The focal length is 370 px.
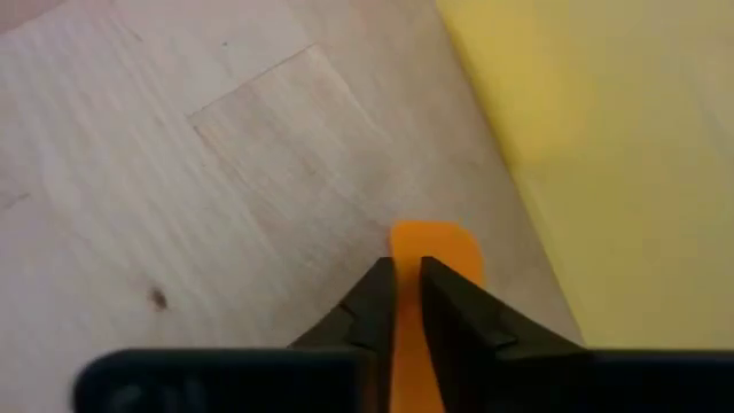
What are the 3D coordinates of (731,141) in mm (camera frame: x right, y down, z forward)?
(102, -18, 102)

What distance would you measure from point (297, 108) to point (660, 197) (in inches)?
3.92

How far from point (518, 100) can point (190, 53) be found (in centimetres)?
8.6

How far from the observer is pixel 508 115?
9.9 centimetres

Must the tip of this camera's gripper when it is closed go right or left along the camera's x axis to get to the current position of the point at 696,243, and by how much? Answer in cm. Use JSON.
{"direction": "right", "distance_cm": 7.9}

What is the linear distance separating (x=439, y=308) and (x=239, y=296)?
0.045m

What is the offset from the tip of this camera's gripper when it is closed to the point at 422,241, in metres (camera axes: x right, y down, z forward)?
(0.003, -0.009, -0.014)

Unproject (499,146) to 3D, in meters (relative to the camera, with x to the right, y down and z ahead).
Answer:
(0.035, -0.016, 0.098)

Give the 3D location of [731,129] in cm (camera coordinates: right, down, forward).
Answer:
(10.2, -2.2, 10.3)

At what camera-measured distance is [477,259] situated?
95 millimetres

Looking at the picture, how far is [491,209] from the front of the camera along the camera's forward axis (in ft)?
0.313

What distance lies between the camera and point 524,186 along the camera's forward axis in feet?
0.317

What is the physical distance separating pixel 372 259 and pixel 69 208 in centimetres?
7.1

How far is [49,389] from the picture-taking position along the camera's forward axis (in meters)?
0.079

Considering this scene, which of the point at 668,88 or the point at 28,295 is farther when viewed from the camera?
the point at 668,88

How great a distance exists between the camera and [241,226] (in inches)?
3.34

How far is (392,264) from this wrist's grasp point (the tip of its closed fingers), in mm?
18

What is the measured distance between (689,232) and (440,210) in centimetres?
6.9

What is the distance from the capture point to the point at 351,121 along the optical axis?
0.093 meters

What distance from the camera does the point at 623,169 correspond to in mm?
99

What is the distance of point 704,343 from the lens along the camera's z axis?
0.318ft

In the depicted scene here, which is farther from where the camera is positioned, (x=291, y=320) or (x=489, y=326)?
(x=291, y=320)

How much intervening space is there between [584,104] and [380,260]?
0.230ft
